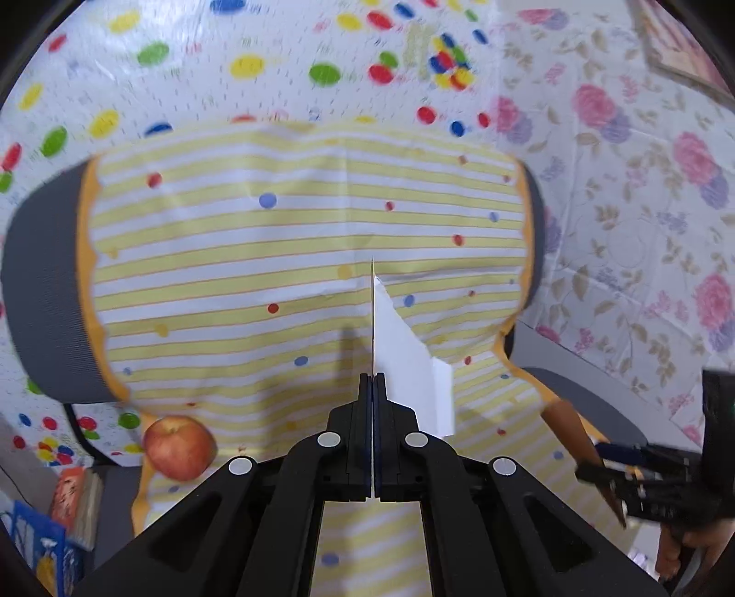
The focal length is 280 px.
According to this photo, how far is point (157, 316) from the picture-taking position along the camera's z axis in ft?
0.676

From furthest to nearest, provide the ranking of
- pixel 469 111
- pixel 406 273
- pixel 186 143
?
pixel 469 111 → pixel 406 273 → pixel 186 143

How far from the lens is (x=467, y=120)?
0.504 meters

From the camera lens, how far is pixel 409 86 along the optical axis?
1.309 feet

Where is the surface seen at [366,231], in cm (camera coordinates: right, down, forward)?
(-0.4, -8.0, 27.2)

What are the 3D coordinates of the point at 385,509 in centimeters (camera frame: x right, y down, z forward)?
(1.5, 18.8, 22.4)

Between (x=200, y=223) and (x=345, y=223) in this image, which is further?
(x=345, y=223)

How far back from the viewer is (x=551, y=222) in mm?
536

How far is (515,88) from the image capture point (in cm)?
47.0

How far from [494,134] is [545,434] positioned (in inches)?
26.41

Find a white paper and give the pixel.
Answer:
[409, 363]

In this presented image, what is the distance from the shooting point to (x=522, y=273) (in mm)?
390

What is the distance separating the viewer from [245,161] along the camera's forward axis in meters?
0.210

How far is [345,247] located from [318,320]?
0.243ft

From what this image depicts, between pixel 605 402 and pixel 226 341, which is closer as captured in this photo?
pixel 226 341

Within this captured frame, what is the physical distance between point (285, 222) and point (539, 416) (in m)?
0.401

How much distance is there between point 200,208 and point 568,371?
0.776 meters

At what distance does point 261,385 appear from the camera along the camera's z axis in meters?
0.269
